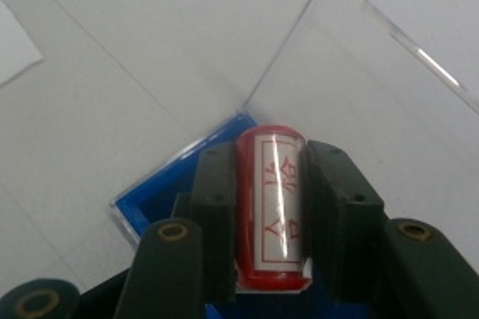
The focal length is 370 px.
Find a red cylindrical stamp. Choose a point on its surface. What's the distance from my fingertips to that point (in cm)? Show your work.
Where the fingertips would meet: pixel (266, 173), depth ≈ 11.2 cm
Red cylindrical stamp: pixel (269, 146), depth ≈ 9.3 cm
Ahead = object depth − fingertip depth = 9.3 − 11.2 = -1.9 cm
Right of the fingertips ≈ -0.1 cm
Down from the fingertips ≈ -0.8 cm
Total distance = √(ahead² + right² + down²) = √((-1.9)² + (-0.1)² + (-0.8)²) = 2.1 cm
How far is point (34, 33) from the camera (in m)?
0.227
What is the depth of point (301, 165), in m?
0.094
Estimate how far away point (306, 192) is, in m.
0.092
